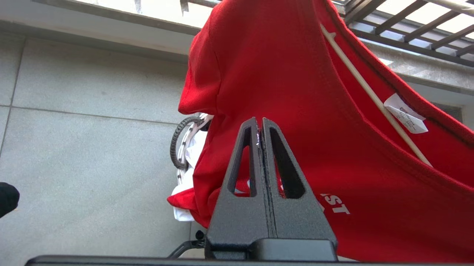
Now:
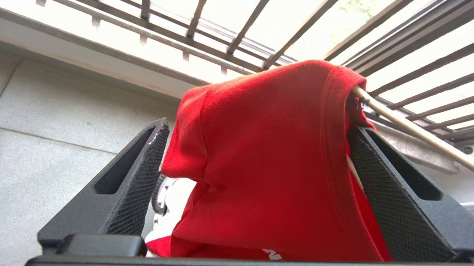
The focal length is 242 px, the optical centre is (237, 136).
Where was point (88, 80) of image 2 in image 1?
[94, 49]
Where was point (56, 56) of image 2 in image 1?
[56, 27]
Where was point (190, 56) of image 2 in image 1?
[189, 4]
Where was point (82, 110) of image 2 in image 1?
[95, 80]
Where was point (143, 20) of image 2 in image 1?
out of view
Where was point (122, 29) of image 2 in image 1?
out of view
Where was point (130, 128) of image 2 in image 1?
[144, 92]
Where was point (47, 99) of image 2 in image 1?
[59, 74]
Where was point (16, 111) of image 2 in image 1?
[35, 89]
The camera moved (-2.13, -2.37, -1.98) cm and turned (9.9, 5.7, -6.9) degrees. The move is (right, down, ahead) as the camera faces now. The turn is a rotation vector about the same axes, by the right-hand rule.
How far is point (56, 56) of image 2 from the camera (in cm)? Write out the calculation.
Same point in image 1: (56, 27)
Lens distortion: small
With the camera's turn undone = (56, 27) rotated by (-9.9, -5.7, 6.9) degrees = (43, 46)
Shift in x = 43 - 56 = -13 px
Pixels from centre = 43 - 237 = -194 px
Depth = (focal length · move right - pixels from centre · move ahead) / shift = (242 · (-2.13) - (-194) · (-1.98)) / (-13) = (-515.46 - 384.12) / (-13) = -899.58 / (-13) = 69.2 cm
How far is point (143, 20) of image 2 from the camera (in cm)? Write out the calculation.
Same point in image 1: out of view, so can't triangulate
Estimated depth ≈ 65.6 cm
